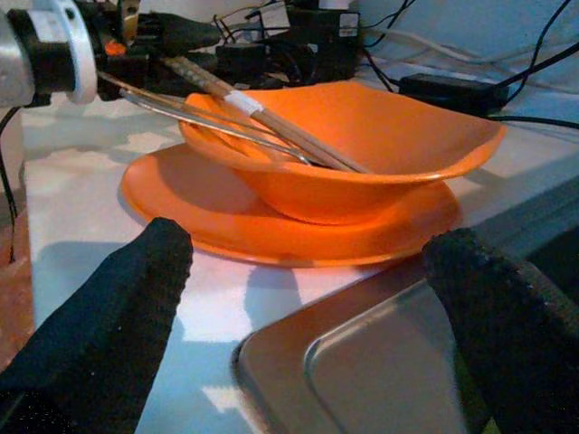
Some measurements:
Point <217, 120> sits twenty-three centimetres from the camera.
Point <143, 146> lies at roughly thirty-six centimetres from the camera.
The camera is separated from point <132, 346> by seven centimetres.
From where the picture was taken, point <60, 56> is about twenty-one centimetres away.
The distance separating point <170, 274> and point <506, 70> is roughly fifty-two centimetres.
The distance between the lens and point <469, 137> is twenty-three centimetres.
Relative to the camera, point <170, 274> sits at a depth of eight centimetres.
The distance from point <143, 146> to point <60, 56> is fifteen centimetres.
